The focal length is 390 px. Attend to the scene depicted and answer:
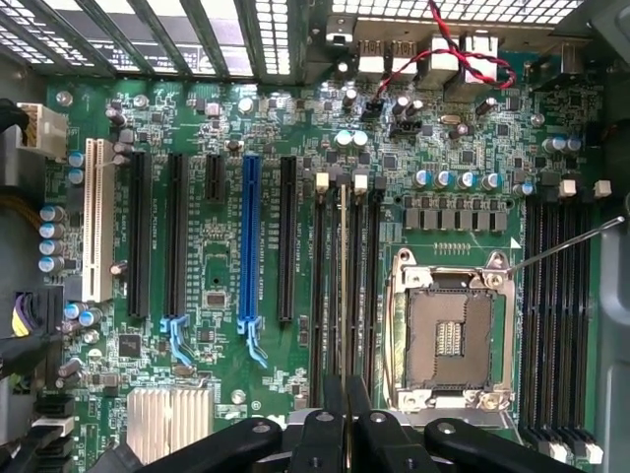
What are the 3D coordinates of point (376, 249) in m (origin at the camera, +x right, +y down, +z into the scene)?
(0.035, 0.005, 0.220)

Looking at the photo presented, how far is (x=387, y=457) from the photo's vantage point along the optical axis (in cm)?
8.5

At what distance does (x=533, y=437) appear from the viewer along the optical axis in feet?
0.72

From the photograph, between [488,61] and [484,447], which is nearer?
[484,447]

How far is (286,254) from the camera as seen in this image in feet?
0.72

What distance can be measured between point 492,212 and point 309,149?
0.11 metres

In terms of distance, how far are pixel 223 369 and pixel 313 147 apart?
13.8cm

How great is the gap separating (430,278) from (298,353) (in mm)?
88

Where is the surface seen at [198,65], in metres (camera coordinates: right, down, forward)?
(-0.067, -0.101, 0.222)

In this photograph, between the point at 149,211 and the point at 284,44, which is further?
the point at 149,211

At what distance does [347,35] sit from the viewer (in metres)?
0.20

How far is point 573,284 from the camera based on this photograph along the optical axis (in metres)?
0.23

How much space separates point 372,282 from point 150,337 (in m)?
0.13

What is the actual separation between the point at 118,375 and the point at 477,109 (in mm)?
259

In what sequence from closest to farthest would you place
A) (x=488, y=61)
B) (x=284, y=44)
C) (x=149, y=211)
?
(x=284, y=44), (x=488, y=61), (x=149, y=211)

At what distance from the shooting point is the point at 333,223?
0.726 ft

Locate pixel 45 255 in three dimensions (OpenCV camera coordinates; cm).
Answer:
(-15.3, 0.8, 21.8)

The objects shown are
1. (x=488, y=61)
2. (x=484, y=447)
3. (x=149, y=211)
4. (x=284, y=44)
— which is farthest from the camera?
(x=149, y=211)

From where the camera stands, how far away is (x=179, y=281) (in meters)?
0.22

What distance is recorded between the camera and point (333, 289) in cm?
22.3

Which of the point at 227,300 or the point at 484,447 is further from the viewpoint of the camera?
the point at 227,300

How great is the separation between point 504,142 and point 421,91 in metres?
0.06

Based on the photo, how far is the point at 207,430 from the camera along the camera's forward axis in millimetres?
218
